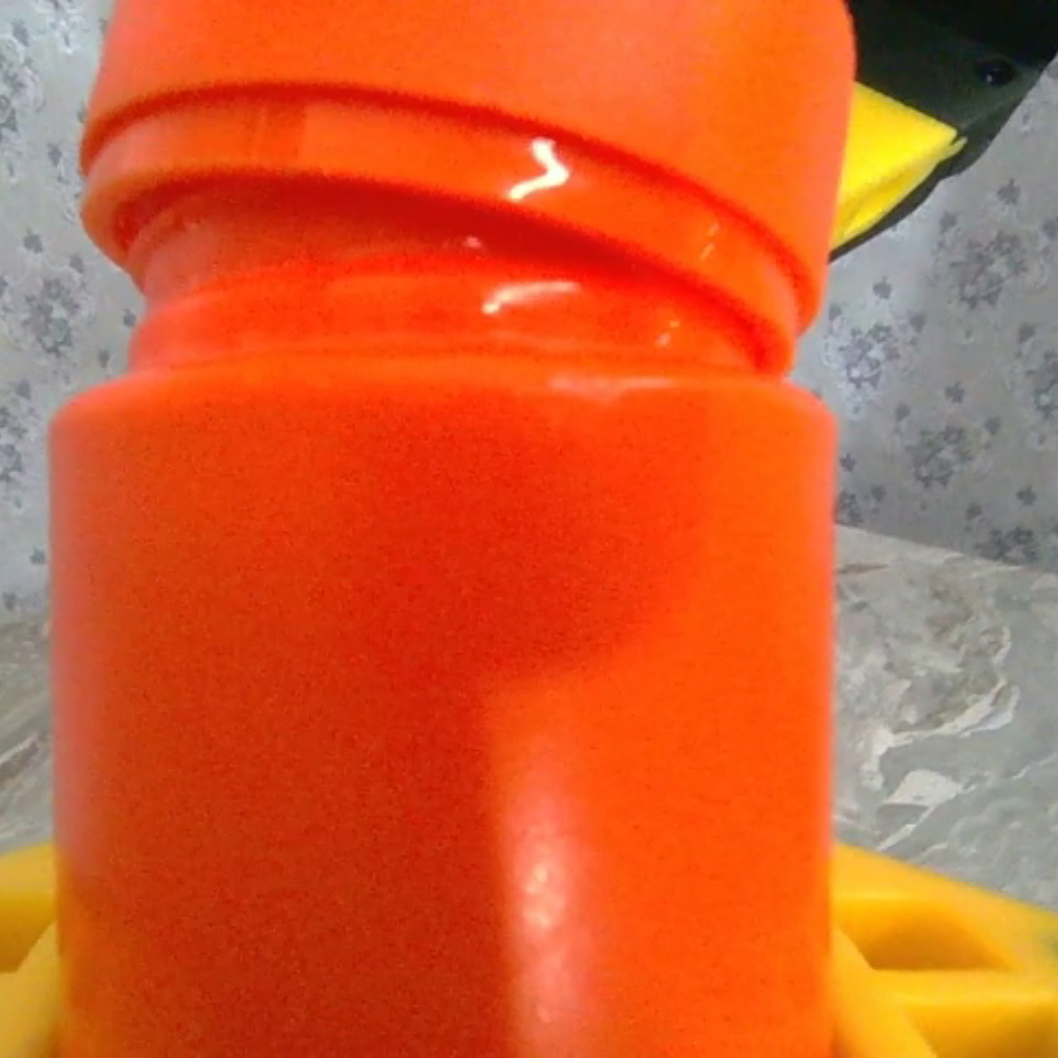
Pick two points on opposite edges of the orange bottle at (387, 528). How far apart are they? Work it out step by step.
Physical size ≈ 5.1 cm
Edges: (54, 528), (829, 528)
Size in pixels = 829 - 54 = 775 px
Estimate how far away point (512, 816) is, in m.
0.048
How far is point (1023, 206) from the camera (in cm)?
51.8
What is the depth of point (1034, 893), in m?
0.342
